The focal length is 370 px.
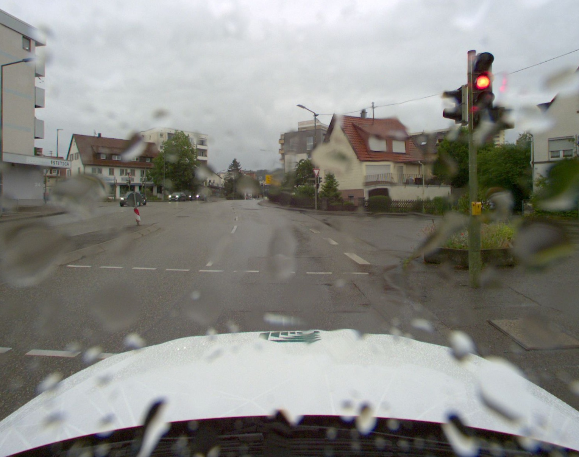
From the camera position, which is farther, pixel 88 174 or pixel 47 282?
pixel 88 174

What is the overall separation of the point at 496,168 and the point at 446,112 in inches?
1037

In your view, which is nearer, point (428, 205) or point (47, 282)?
point (47, 282)

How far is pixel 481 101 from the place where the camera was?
5190 mm

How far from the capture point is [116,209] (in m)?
14.3

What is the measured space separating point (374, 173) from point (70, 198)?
5803 cm

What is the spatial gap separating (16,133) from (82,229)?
71.5ft

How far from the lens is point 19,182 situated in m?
29.4

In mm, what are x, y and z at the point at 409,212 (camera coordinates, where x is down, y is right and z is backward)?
(-1228, 8556, -26261)

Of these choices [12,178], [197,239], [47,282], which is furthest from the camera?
[12,178]

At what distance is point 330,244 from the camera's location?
10856 millimetres

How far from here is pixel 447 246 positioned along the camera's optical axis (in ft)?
23.7

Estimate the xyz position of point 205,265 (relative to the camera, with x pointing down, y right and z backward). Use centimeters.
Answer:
(75, -176, -778)

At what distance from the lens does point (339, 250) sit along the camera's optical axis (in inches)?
385

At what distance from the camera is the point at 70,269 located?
7249 millimetres

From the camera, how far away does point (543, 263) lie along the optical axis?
6.87m

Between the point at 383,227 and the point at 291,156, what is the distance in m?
50.5

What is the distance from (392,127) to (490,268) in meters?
33.2

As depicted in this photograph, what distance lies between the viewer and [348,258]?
8727 mm

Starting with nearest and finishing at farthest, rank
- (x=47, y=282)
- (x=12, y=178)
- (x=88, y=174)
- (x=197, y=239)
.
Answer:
(x=47, y=282) → (x=197, y=239) → (x=12, y=178) → (x=88, y=174)

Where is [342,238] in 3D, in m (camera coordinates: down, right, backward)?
(0.29, 1.74, -12.18)

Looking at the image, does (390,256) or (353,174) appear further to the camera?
(353,174)

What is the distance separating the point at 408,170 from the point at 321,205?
10.00 meters
